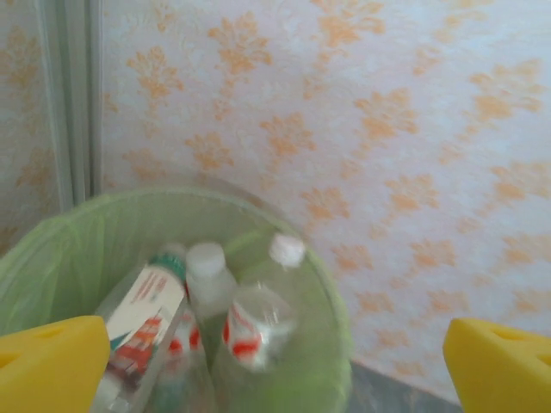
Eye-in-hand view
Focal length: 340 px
[request] How far is the white-capped bottle @ [207, 262] from me, looking through this camera? Report lengths in metres. Round it. Answer in JSON.
[reply] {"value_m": 0.35}
[request] Please determine how far apart the bin @ [334, 310] and the white-capped bottle @ [207, 262] are. Report lengths in metres. Round it. Answer in JSON.
[reply] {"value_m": 0.13}
[request] Which lies at the greater depth: the spot at pixel [243, 380] or the spot at pixel [452, 399]? Answer in JSON.
[reply] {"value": "spot at pixel [452, 399]"}
[request] I'd like the distance from the camera to the red-white label @ [254, 325]. Report lengths in metres. Round it. Answer in JSON.
[reply] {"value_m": 0.31}
[request] depth from camera for the spot at pixel [376, 120]
Report lengths in metres. Round it. Answer in JSON.
[reply] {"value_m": 0.31}
[request] Camera-to-spot at pixel [531, 83] range? Report lengths in metres. Round it. Answer in JSON.
[reply] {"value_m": 0.26}
